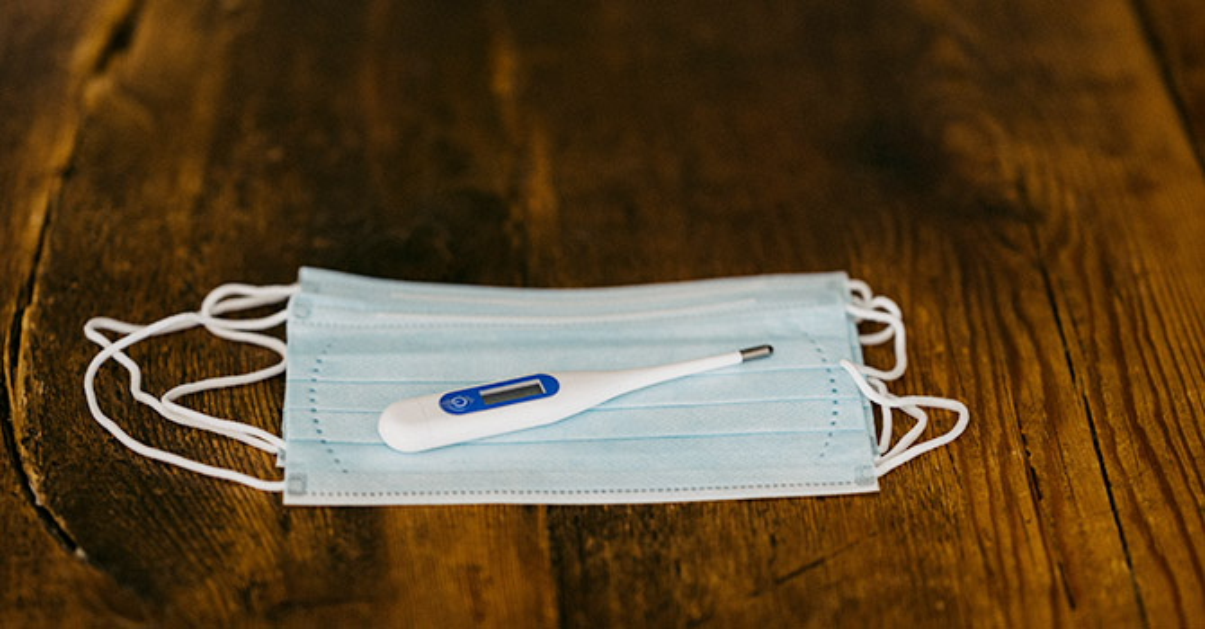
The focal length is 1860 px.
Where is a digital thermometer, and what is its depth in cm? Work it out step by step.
Location: (527, 403)
Endpoints: (380, 432), (772, 349)
Size in the image = sqrt((772 - 380)**2 + (432 - 349)**2) = 401 px
Real size ~ 11.9 cm
Depth = focal length * real size / size in the image = 1860 * 11.9 / 401 = 55.2 cm
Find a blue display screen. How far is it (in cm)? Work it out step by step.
Location: (499, 394)
Endpoints: (439, 407), (560, 383)
Size in the image = sqrt((560 - 439)**2 + (407 - 383)**2) = 123 px
Real size ~ 3.7 cm
Depth = focal length * real size / size in the image = 1860 * 3.7 / 123 = 56.0 cm
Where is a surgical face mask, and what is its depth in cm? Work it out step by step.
Location: (560, 333)
Endpoints: (85, 376), (963, 405)
Size in the image = sqrt((963 - 85)**2 + (405 - 376)**2) = 878 px
Real size ~ 27.0 cm
Depth = focal length * real size / size in the image = 1860 * 27.0 / 878 = 57.2 cm
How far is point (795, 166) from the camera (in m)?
0.67
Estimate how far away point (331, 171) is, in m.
0.66
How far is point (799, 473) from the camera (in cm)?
55.3
